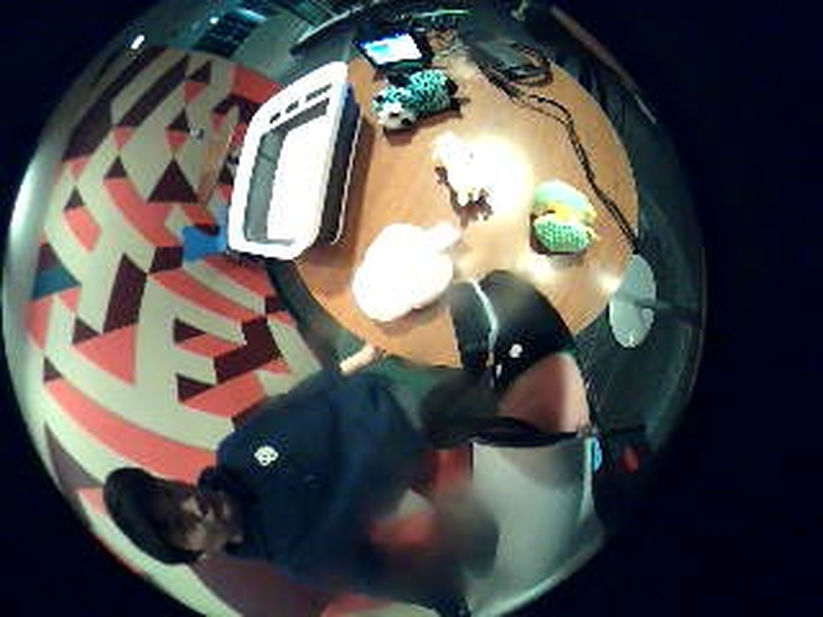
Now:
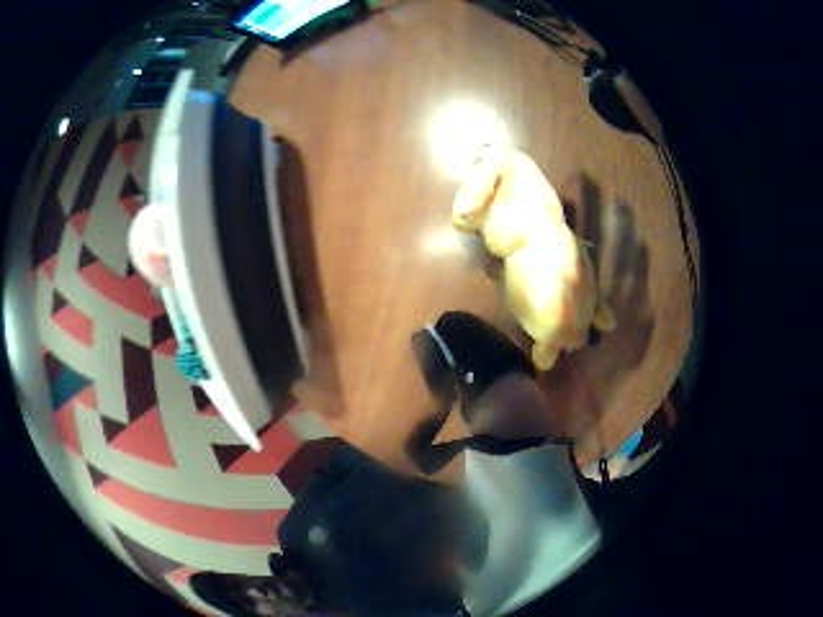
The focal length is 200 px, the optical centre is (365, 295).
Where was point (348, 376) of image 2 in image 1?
[367, 247]
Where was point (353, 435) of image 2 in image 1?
[350, 309]
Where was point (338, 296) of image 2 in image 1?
[379, 195]
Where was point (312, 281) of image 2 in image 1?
[365, 188]
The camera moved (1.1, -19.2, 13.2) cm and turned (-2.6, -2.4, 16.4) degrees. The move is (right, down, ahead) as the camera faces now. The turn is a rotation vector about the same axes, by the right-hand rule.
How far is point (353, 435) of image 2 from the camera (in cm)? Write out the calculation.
Same point in image 1: (350, 309)
Lens distortion: too large to triangulate
Estimated depth ≈ 25.4 cm
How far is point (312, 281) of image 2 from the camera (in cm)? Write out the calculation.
Same point in image 1: (365, 188)
Lens distortion: too large to triangulate
Estimated depth ≈ 19.9 cm
